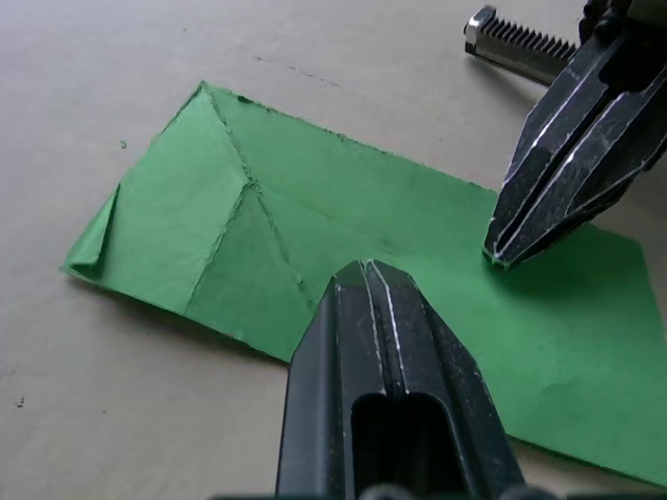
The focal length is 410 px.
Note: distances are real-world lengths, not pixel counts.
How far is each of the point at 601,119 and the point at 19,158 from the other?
5.92 inches

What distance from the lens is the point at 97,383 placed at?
0.084 m

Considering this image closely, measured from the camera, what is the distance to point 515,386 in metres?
0.096

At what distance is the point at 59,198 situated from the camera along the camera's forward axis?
0.097 meters

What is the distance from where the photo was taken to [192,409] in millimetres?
84

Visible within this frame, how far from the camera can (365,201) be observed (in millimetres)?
115

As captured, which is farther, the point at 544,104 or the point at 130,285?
the point at 544,104

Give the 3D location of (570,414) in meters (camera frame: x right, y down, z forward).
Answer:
(0.056, 0.039, 0.095)

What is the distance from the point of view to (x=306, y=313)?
95 millimetres

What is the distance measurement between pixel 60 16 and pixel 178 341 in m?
0.121

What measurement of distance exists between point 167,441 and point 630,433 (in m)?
0.104

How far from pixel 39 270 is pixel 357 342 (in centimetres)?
7.5

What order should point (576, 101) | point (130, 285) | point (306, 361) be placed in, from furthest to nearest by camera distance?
point (576, 101)
point (130, 285)
point (306, 361)

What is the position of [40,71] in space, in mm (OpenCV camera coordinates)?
(-87, -52, 120)

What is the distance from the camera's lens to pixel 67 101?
11.5 cm

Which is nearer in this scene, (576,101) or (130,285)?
(130,285)

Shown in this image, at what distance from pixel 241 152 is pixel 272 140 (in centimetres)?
1.1

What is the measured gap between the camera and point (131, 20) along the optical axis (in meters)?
0.139

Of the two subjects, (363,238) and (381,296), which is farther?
(363,238)

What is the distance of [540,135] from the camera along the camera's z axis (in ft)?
0.395

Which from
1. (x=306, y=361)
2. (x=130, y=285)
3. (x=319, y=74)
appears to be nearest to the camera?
(x=306, y=361)

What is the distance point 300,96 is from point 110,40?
0.064 meters

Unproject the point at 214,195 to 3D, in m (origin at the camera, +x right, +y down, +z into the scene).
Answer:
(-0.030, -0.013, 0.105)
